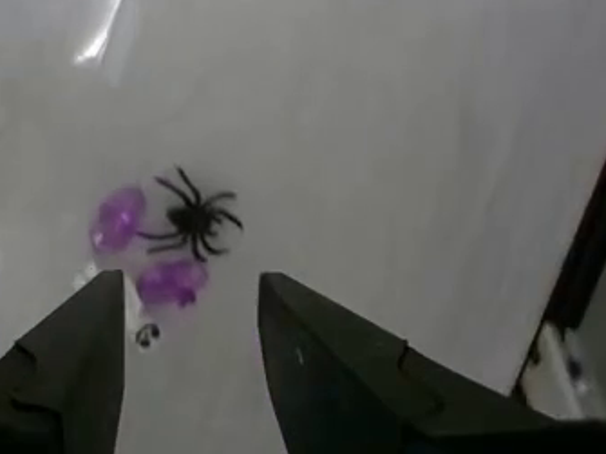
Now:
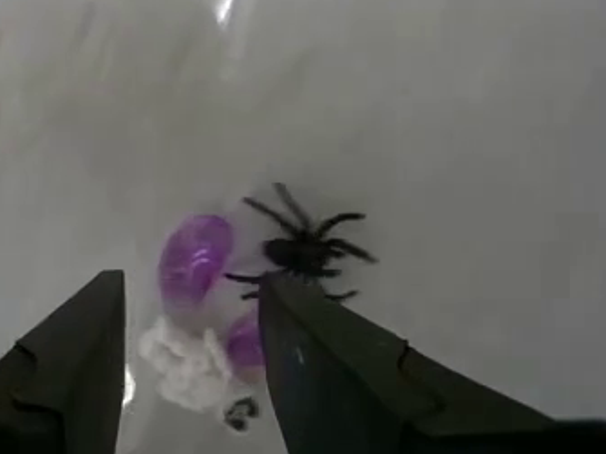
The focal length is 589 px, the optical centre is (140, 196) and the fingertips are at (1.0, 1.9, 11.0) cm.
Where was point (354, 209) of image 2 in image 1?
[230, 189]
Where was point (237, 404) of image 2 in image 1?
[144, 328]
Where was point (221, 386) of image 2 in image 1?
[133, 316]
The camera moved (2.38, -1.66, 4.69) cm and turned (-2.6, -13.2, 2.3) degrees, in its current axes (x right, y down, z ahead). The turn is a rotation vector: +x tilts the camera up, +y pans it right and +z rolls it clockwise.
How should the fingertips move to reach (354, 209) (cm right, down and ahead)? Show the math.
Match in image 1: (230, 189)
Lens distortion: small
Corrected for the turn = (230, 189) rotated by (2.6, 13.2, -2.3) degrees = (376, 154)
Disparity in y = 154 - 209 = -55 px
Pixels from centre = 154 - 196 = -42 px
Depth = (focal length * move down - pixels from centre * move ahead) / disparity = (589 * (-1.66) - (-42) * 4.69) / (-55) = (-977.74 - (-196.98)) / (-55) = -780.76 / (-55) = 14.2 cm
Right of the camera = (x - centre x) * depth / focal length = (354 - 140) * 14.2 / 589 = 5.2 cm
Down from the camera = (y - centre y) * depth / focal length = (209 - 196) * 14.2 / 589 = 0.3 cm
From the fingertips = (right, down, depth) - fingertips = (5.2, 0.3, 14.2) - (1.0, 1.9, 11.0) = (4.2, -1.6, 3.2) cm
Between the fingers? no
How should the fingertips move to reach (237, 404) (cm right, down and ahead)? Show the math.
Match in image 1: (144, 328)
Lens distortion: small
Corrected for the turn = (144, 328) rotated by (2.6, 13.2, -2.3) degrees = (287, 301)
Disparity in y = 301 - 404 = -103 px
Pixels from centre = 301 - 196 = 105 px
Depth = (focal length * move down - pixels from centre * move ahead) / disparity = (589 * (-1.66) - 105 * 4.69) / (-103) = (-977.74 - 492.45) / (-103) = -1470.19 / (-103) = 14.3 cm
Right of the camera = (x - centre x) * depth / focal length = (237 - 140) * 14.3 / 589 = 2.4 cm
Down from the camera = (y - centre y) * depth / focal length = (404 - 196) * 14.3 / 589 = 5.0 cm
From the fingertips = (right, down, depth) - fingertips = (2.4, 5.0, 14.3) - (1.0, 1.9, 11.0) = (1.4, 3.1, 3.3) cm
Between the fingers? no
